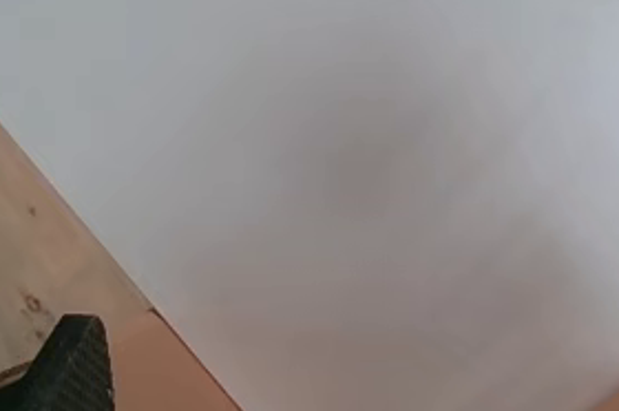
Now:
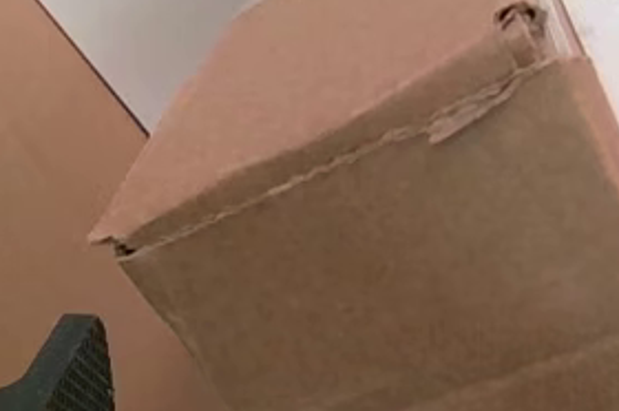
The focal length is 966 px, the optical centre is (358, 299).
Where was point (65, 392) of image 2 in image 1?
on the gripper
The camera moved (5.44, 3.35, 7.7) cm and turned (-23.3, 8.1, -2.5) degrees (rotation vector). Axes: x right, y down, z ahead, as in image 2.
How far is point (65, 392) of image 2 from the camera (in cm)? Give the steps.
In image 1: it moves with the camera, so can't triangulate
Estimated depth ~ 13.8 cm
